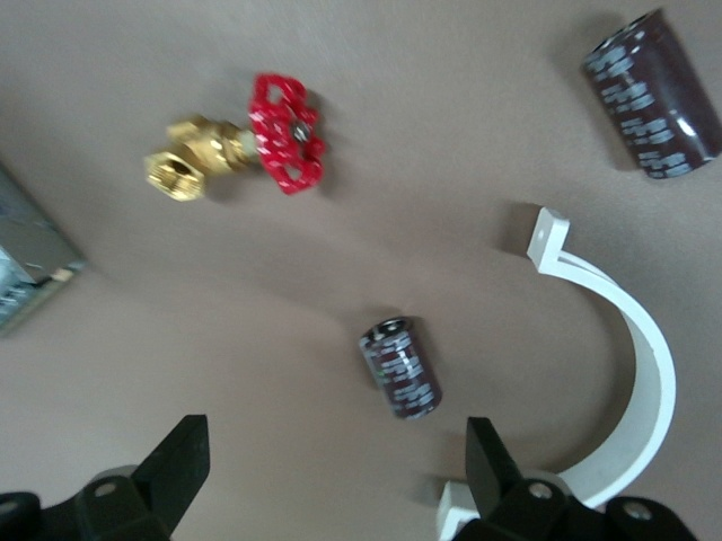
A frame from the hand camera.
Query: How far away does point 651,180 sit from the point where this was shot? (in cm)
Result: 20.4
Query: Which one is deeper in the image, point 230,464 or the white curved clip at 653,383?
Result: point 230,464
Query: What's the distance to the smaller capacitor at 402,367 from the camera position? (in cm)
Result: 22.2
Query: Does the gap between the lens and point 619,321 exceed 40 cm? Answer yes or no.
Result: no
Query: Verify: point 695,504 has smaller depth from the camera than point 316,109. Answer yes or no.
Result: no
Query: Camera-to-point 518,426 range? (in cm)
Result: 25.5
Query: Any idea how far point 518,426 is from point 316,109? (in cm)
Result: 20.8
Query: Estimate the camera's range to point 528,274. (in cm)
Result: 22.5
